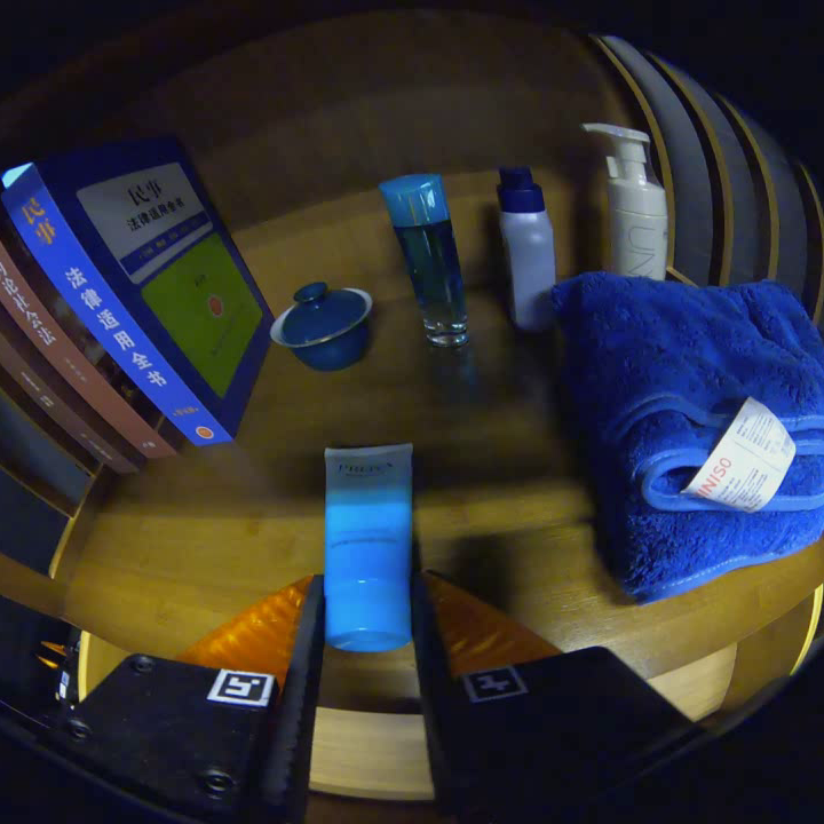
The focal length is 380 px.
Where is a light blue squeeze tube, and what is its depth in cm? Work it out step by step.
Position in the image: (367, 547)
Edges: (324, 548), (411, 548)
Apparent size = 411 - 324 = 87 px
Real size ~ 3.5 cm
Distance from the camera = focal length * real size / apparent size = 380 * 3.5 / 87 = 15.3 cm
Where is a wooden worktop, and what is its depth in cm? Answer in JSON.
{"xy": [222, 515], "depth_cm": 21.1}
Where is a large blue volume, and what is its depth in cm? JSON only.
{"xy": [142, 286], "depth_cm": 17.8}
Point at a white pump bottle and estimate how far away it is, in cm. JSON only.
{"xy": [634, 201], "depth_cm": 14.5}
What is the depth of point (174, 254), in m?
0.205
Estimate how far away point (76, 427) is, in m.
0.222
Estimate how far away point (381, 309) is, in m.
0.320
